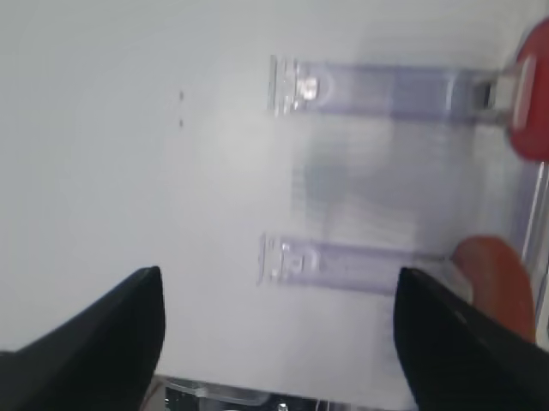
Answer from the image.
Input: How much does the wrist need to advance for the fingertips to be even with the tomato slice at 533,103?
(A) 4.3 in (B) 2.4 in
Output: A
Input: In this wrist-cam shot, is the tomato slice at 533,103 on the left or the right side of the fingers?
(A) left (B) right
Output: B
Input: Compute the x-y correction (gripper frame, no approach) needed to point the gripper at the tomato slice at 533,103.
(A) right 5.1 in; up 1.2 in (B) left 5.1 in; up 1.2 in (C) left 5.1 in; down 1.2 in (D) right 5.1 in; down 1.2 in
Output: A
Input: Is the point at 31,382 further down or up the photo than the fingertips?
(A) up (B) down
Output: B
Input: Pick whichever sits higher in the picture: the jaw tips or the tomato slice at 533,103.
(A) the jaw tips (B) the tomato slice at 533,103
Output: B
